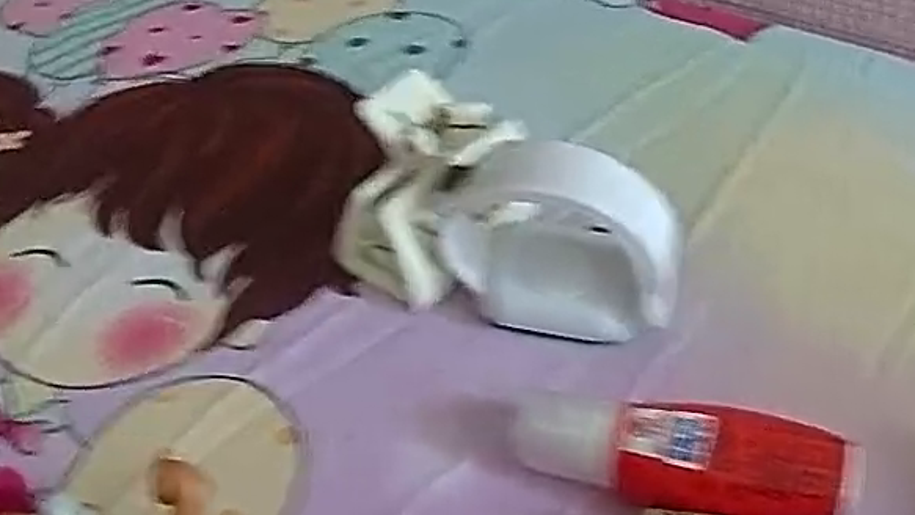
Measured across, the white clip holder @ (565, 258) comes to 60 mm.
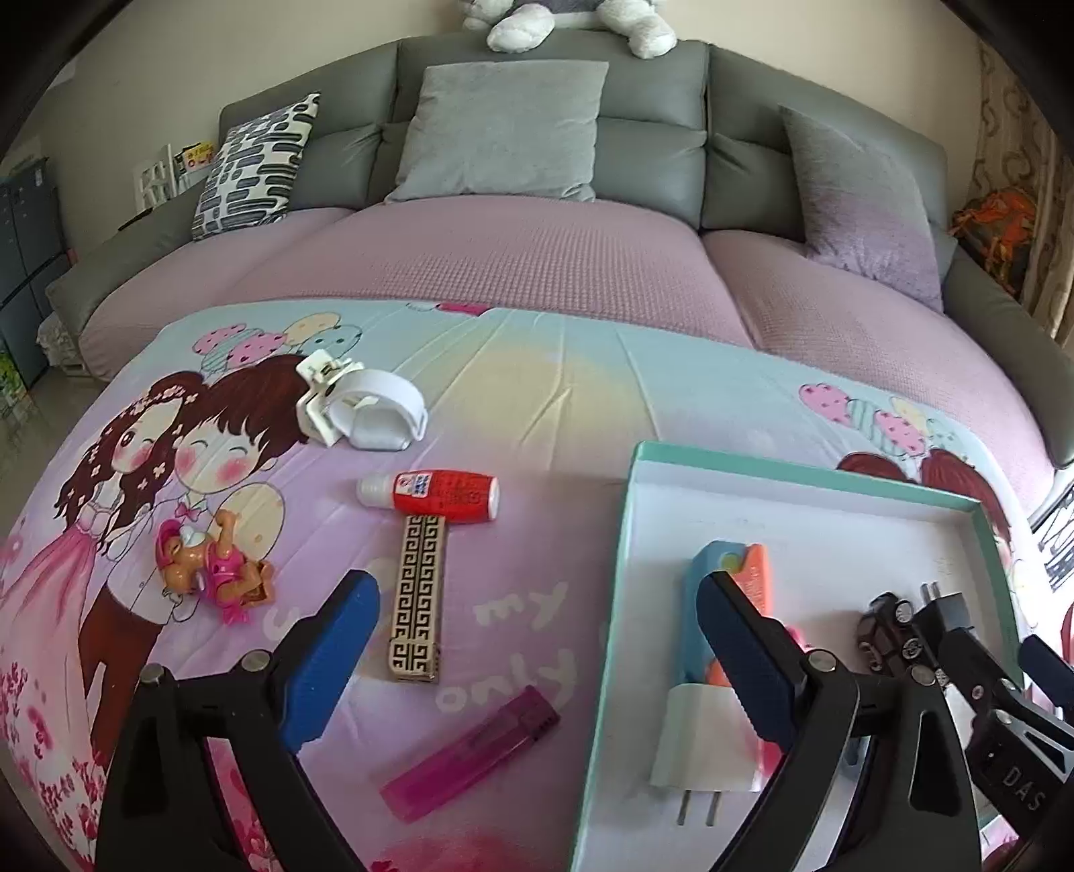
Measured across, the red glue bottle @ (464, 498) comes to 23 mm.
